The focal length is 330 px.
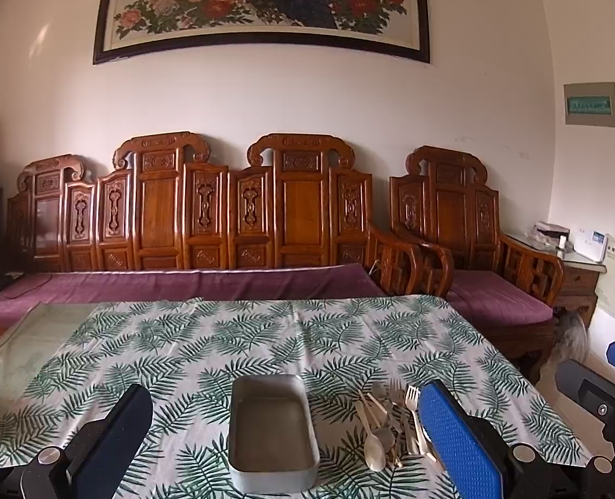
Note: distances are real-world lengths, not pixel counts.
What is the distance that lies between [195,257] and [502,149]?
1.863m

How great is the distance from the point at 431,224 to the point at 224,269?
3.559 feet

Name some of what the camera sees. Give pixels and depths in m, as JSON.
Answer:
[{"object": "empty grey metal tray", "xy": [273, 434], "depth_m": 0.459}, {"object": "carved wooden sofa", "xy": [200, 228], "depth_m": 1.531}]

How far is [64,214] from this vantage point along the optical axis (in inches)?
56.37

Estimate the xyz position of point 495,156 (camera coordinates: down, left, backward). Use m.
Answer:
(-0.590, -1.130, -1.709)

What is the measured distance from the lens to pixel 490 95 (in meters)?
1.617

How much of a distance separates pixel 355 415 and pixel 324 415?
0.054m

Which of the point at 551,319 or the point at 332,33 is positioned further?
the point at 332,33

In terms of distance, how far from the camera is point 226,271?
4.876 feet

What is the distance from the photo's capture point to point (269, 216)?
1568 mm

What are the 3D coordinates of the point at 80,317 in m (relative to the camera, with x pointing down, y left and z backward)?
(0.178, 0.651, -0.773)

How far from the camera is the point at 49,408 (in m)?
0.425

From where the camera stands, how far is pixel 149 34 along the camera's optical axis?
1323mm

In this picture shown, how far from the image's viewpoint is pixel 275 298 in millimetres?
1223

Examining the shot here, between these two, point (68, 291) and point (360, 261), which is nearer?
point (68, 291)

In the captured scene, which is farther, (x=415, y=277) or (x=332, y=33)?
(x=332, y=33)

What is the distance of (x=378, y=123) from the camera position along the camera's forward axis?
63.21 inches

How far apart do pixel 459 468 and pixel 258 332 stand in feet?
2.397
